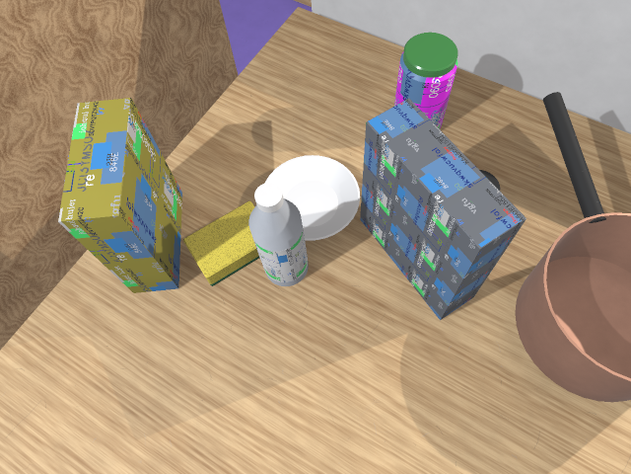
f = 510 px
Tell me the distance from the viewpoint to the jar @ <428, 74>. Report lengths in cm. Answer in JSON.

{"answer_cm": 67.6}

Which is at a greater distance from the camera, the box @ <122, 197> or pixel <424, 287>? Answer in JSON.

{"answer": "pixel <424, 287>"}

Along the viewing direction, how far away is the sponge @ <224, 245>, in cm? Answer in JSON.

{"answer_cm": 69.4}

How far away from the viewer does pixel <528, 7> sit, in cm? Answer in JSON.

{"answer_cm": 77.5}

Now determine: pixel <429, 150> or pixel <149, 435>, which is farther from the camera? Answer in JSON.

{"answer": "pixel <149, 435>"}

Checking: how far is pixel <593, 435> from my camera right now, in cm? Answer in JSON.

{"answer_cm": 59.6}

